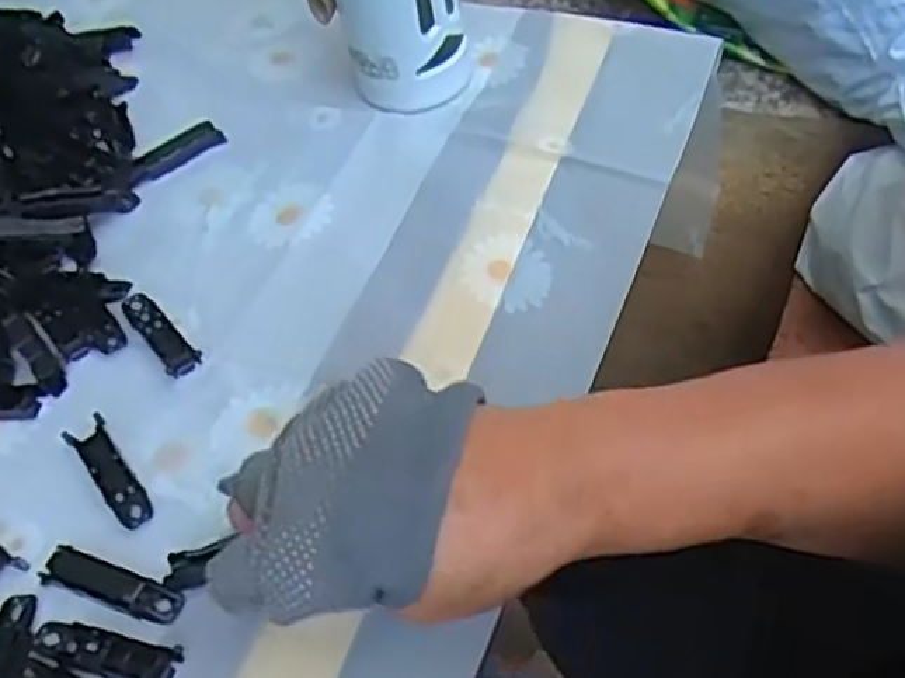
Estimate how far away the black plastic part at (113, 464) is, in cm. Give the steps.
Opposite edges: (67, 432), (131, 530)
Actual span ≈ 5.3 cm
Span in pixels = √((131 - 67)² + (530 - 432)²) = 117 px
Focal length ≈ 940 px
Depth = focal length · actual span / span in pixels = 940 · 5.3 / 117 = 42.6 cm
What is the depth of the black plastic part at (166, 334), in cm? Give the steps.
Opposite edges: (125, 299), (192, 370)
Actual span ≈ 4.9 cm
Span in pixels = √((192 - 125)² + (370 - 299)²) = 98 px
Depth = focal length · actual span / span in pixels = 940 · 4.9 / 98 = 47.0 cm
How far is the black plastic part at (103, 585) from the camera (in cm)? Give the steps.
Opposite edges: (47, 561), (182, 610)
Actual span ≈ 5.9 cm
Span in pixels = √((182 - 47)² + (610 - 561)²) = 144 px
Depth = focal length · actual span / span in pixels = 940 · 5.9 / 144 = 38.5 cm
